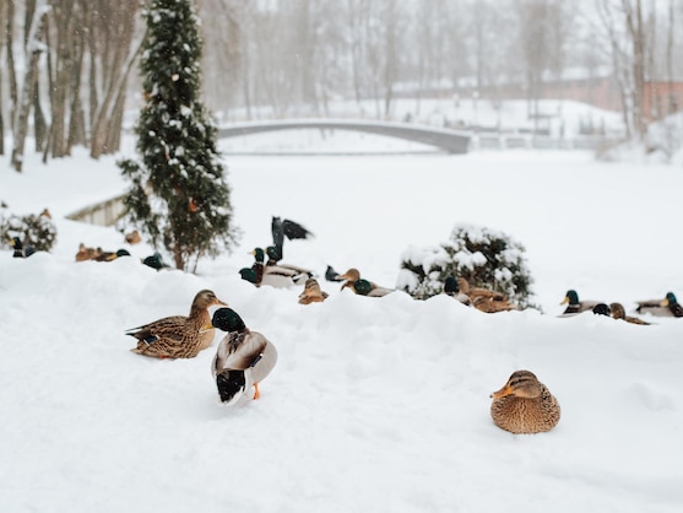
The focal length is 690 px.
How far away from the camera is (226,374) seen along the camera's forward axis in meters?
4.09

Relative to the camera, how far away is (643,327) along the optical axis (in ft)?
14.7

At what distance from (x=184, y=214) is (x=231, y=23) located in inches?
473

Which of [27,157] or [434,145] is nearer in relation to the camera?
[27,157]

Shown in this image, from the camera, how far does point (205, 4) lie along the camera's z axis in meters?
23.1

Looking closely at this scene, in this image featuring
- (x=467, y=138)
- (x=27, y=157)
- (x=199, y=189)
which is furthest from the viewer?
(x=467, y=138)

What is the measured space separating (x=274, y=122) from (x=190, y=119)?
45596 mm

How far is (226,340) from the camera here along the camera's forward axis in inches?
171

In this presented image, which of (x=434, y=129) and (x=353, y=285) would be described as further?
(x=434, y=129)

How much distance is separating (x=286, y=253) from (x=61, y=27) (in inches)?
440

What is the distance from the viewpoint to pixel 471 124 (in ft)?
217

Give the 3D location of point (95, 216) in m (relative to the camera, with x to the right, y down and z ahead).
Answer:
(-6.25, -1.01, 17.46)

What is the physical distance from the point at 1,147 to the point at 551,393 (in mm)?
21126

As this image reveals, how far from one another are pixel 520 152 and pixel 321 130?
20.8 m

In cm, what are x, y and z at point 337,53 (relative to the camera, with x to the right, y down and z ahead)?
(-38, -2084, 7057)

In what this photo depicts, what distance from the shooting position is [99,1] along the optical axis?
20.7 meters

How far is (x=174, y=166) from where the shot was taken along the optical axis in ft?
34.1

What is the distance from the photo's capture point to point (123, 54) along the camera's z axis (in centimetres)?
2388

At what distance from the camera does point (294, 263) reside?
1270 centimetres

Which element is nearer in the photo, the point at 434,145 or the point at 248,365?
the point at 248,365

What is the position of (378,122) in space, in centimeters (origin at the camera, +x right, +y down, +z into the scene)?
(296, -1078, 5514)

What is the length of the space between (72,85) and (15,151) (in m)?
6.84

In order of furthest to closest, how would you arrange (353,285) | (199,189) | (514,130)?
(514,130)
(199,189)
(353,285)
